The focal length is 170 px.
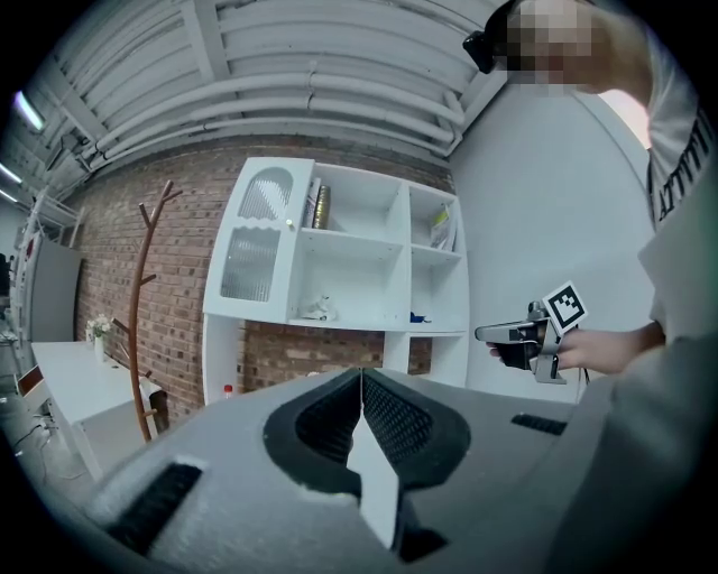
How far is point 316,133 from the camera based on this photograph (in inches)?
39.70

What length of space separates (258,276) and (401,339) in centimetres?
54.1

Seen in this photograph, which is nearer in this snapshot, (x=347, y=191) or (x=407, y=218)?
(x=407, y=218)

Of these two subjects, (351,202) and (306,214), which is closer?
(306,214)

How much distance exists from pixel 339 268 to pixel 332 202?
1.212ft

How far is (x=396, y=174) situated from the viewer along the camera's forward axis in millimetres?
1076

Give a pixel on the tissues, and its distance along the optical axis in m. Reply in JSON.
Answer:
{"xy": [320, 306], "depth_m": 0.655}

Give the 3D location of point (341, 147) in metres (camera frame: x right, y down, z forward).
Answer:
(-0.128, -1.020, 1.030)

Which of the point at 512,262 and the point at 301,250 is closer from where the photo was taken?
the point at 301,250

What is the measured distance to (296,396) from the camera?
7.1 cm

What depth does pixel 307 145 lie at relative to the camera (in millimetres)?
981

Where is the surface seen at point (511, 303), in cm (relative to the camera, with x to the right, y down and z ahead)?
(80.4, 8.9, 71.9)

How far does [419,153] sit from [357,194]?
94.6 centimetres

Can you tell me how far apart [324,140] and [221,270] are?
118.7 centimetres

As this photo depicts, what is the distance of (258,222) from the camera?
0.51 meters

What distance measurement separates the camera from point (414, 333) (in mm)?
578

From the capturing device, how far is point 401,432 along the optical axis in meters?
0.07

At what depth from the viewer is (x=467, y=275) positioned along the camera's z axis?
66.7 cm
